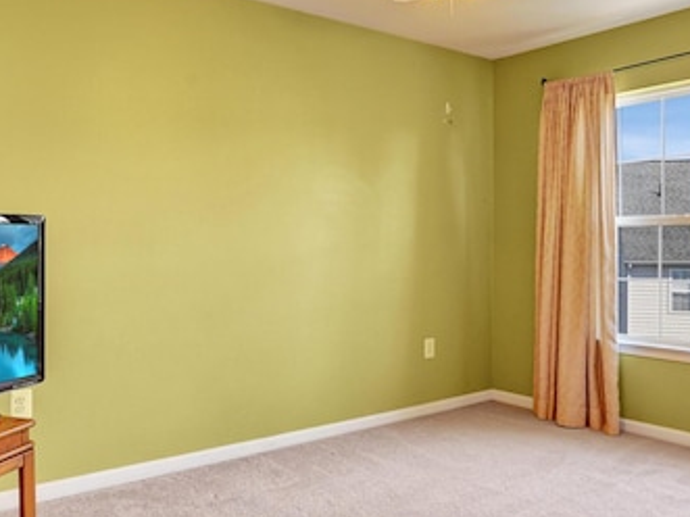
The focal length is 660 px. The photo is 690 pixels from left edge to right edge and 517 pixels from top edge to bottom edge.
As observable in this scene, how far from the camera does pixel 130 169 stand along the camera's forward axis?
316cm

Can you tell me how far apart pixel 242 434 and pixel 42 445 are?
1065mm

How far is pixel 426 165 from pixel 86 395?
2601 mm

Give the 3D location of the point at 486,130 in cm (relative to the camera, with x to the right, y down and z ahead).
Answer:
(102, -94, 487)

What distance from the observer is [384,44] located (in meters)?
4.23

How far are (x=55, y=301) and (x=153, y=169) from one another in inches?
30.9

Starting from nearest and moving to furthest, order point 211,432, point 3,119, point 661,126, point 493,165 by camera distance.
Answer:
1. point 3,119
2. point 211,432
3. point 661,126
4. point 493,165

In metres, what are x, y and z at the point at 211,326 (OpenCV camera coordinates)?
(-0.71, 0.35, 3.47)

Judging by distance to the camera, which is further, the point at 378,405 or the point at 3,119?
the point at 378,405

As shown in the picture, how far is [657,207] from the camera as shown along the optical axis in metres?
4.14

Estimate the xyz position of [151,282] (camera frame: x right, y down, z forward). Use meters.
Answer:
(-0.97, 0.12, 3.25)

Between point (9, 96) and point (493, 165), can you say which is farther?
point (493, 165)

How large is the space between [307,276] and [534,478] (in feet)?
5.27

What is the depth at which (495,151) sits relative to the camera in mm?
4892

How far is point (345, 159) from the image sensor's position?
4.03m

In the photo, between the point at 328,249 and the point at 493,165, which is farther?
the point at 493,165

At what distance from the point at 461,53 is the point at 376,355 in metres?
2.21

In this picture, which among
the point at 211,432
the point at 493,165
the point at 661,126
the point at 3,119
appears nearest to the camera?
the point at 3,119

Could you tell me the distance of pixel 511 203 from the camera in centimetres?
481

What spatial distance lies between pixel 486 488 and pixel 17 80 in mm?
2847

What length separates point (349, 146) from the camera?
405 centimetres

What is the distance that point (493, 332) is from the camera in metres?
4.93

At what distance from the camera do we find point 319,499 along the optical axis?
3.03 m
